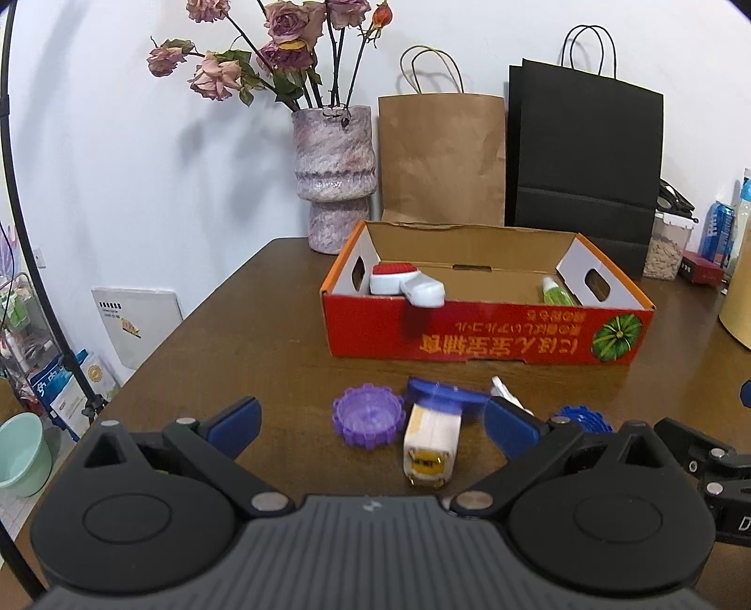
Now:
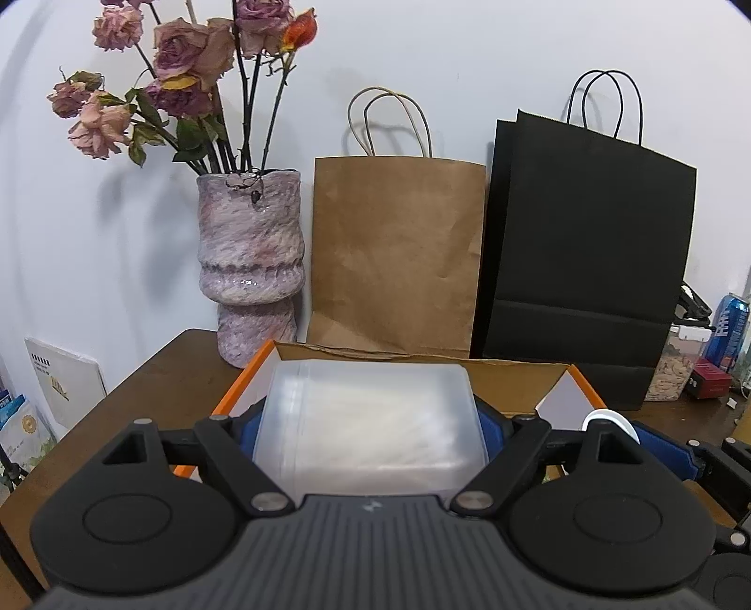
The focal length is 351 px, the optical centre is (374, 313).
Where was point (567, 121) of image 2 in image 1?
[560, 64]
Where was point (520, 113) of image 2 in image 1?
[524, 60]
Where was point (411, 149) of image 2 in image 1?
[448, 88]
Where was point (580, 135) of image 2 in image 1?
[570, 74]
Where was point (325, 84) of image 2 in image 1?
[378, 44]
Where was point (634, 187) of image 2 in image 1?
[612, 109]
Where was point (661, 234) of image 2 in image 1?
[637, 141]
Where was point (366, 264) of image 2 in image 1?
[424, 169]
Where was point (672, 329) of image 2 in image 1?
[657, 215]
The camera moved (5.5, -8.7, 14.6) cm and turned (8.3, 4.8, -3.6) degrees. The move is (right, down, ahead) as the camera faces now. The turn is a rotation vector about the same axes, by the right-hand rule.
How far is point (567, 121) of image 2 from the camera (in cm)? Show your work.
In image 1: (560, 64)
Lens distortion: too large to triangulate
Depth by eye ≈ 34.8 cm
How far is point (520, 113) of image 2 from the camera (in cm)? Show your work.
In image 1: (524, 60)
Lens distortion: too large to triangulate
Depth by eye ≈ 28.3 cm
